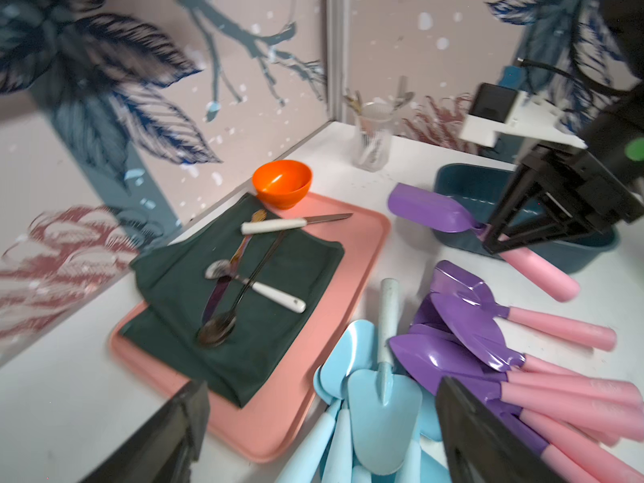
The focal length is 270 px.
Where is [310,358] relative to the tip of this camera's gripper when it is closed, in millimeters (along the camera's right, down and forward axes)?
(-14, 83, 233)

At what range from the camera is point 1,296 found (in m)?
0.355

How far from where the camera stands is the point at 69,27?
1.094 ft

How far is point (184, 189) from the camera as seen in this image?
52.9cm

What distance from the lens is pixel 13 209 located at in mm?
344

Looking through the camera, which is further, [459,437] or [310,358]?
[310,358]

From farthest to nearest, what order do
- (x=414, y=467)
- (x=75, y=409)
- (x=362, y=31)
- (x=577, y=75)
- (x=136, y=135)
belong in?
(x=362, y=31)
(x=577, y=75)
(x=136, y=135)
(x=75, y=409)
(x=414, y=467)

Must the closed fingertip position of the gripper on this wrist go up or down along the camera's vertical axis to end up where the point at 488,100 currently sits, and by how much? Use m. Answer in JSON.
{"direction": "up", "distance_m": 0.162}

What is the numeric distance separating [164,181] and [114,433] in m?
0.365

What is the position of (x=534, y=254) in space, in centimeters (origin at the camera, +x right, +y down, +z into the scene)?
(21.0, 1.2, 26.8)

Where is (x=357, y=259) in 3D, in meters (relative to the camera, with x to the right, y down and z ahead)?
(0.056, 0.027, 0.434)

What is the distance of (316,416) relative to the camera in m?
0.289

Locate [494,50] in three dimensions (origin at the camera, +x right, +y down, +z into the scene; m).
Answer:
(0.374, -0.388, 0.580)

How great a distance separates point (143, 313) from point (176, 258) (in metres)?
0.097

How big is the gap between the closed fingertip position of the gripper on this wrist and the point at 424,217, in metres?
0.228

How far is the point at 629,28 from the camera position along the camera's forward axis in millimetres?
165

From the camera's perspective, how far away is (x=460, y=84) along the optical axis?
25.57 inches

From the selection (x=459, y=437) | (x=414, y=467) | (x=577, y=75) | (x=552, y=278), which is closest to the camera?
(x=459, y=437)

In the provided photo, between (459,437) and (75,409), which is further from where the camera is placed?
(75,409)

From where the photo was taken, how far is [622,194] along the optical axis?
0.194 m

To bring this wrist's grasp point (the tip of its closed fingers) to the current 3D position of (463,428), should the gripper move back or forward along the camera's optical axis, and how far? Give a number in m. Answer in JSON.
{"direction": "back", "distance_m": 0.018}

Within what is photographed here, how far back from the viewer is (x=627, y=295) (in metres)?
0.382

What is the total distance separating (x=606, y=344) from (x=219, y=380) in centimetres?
43.7

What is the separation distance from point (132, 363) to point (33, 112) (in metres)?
0.315

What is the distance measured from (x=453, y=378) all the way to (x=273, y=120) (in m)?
0.701

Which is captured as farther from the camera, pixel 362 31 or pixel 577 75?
pixel 362 31

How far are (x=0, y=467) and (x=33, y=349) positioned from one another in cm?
12.4
